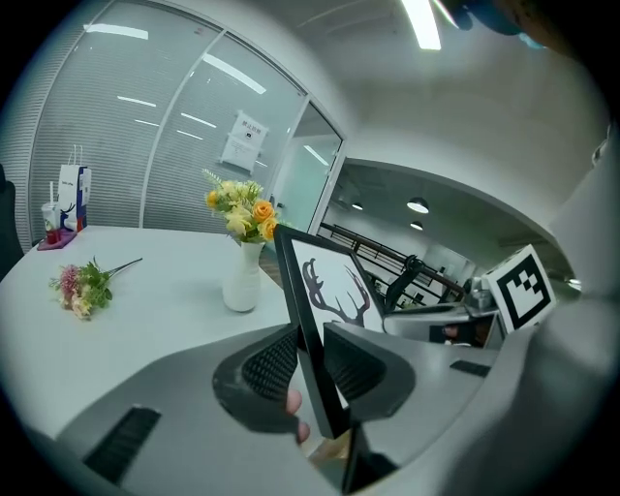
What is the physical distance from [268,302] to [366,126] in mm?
3134

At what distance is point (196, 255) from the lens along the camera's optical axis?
536 millimetres

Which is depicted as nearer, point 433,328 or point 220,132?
point 433,328

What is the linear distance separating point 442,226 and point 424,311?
6.37 meters

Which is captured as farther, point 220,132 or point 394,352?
point 220,132

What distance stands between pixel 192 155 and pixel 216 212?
3.812 feet

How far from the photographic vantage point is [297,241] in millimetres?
153

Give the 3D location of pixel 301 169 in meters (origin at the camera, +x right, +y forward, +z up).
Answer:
(-0.152, 2.668, 1.584)

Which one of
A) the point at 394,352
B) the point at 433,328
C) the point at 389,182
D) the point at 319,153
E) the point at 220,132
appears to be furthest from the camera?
the point at 389,182

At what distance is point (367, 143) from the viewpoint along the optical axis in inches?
81.30

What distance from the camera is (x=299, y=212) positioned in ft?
8.68

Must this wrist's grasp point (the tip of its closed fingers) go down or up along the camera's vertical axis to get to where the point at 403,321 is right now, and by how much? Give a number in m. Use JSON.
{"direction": "down", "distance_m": 0.032}

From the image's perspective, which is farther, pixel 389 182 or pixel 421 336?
pixel 389 182

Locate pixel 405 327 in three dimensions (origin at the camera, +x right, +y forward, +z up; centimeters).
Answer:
(11.3, 14.1, -9.3)

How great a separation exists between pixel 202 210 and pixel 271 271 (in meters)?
1.50

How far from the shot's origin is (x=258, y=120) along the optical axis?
43.87 inches

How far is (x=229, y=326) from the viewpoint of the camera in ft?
1.00

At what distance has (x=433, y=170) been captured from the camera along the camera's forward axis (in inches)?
58.31

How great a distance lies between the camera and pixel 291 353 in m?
0.10

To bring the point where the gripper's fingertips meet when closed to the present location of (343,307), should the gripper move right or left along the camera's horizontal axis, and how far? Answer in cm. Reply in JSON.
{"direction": "right", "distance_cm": 2.7}

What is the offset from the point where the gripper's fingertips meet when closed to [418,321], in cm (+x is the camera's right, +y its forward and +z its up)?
(11.3, 2.1, -2.7)

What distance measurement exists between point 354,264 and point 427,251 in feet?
20.30

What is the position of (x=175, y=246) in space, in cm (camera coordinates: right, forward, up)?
(-60.2, 52.3, 1.2)

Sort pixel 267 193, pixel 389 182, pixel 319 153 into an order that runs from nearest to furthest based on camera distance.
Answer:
1. pixel 267 193
2. pixel 319 153
3. pixel 389 182

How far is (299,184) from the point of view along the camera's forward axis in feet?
8.80

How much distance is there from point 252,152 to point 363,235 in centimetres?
522.0

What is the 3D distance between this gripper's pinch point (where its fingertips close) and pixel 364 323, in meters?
0.07
